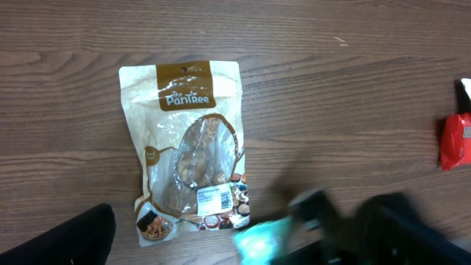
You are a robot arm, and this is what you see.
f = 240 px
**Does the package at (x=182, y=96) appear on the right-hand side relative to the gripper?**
No

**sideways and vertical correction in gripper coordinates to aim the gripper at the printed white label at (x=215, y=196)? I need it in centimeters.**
2.8 centimeters left, then 14.1 centimeters down

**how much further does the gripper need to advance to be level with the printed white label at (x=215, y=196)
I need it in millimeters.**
175 millimeters

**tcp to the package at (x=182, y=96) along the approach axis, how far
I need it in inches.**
8.5 inches

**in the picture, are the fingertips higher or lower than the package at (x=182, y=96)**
Lower

